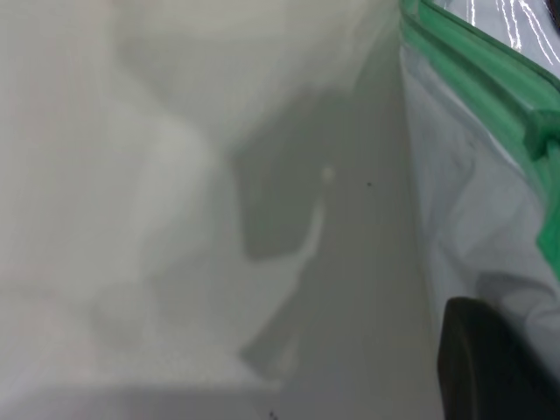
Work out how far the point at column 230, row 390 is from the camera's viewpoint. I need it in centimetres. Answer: 17.6
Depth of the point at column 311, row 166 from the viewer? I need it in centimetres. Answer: 21.4
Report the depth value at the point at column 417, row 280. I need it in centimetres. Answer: 20.8
